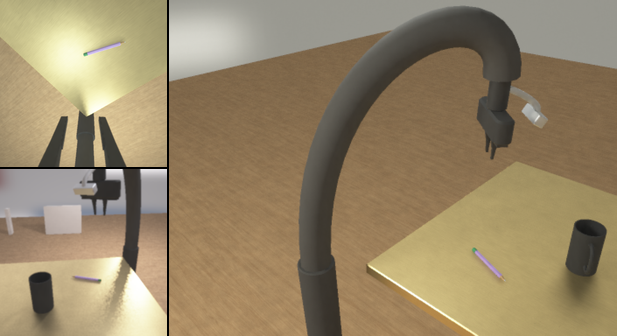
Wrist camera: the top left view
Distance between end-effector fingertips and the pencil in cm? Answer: 27.1 centimeters
